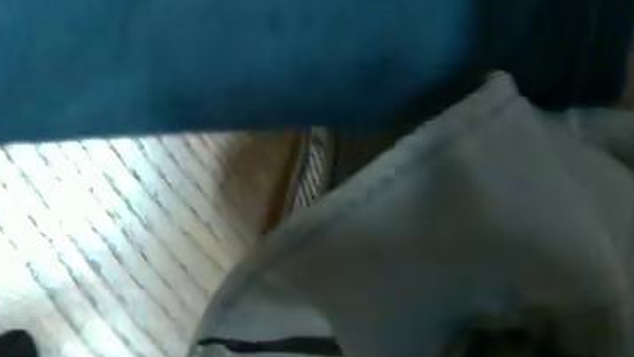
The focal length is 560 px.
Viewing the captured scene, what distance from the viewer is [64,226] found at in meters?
0.157

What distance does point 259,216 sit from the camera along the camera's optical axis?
16.1 cm

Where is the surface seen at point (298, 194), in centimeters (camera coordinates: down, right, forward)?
(0.4, -0.6, 16.0)

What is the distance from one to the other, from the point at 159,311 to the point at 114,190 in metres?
0.039

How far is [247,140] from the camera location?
156 mm

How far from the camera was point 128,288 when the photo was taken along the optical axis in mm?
163

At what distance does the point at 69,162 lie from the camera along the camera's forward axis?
6.03 inches

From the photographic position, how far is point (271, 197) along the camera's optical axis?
0.525ft

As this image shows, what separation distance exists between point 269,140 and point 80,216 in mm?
59

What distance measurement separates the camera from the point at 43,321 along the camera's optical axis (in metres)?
0.163

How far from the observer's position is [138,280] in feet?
0.532

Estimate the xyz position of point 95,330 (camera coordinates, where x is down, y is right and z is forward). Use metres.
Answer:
(0.046, -0.067, 0.164)

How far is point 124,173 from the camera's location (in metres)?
0.155

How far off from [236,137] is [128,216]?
39 mm

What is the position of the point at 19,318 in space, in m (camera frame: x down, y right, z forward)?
(0.042, -0.090, 0.162)
